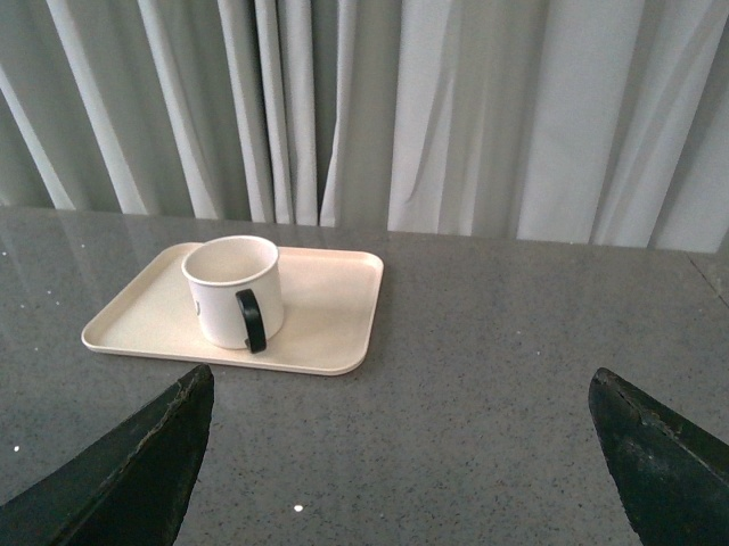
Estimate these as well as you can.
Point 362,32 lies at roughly 0.548 m from the camera.
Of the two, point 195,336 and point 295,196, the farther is point 295,196.
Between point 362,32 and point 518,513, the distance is 0.531 m.
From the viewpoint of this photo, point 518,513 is 0.316 m away.
